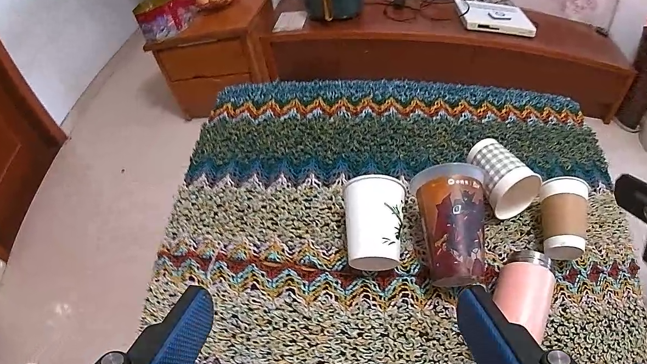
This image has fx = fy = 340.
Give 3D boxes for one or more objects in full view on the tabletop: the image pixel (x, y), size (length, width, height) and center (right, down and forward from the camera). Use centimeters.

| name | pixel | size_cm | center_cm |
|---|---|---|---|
| brown patterned plastic cup | [451, 198] | [11.3, 7.8, 8.0] | [13.0, 5.4, 33.1] |
| white paper cup | [373, 203] | [8.7, 6.1, 7.0] | [5.4, 5.1, 35.1] |

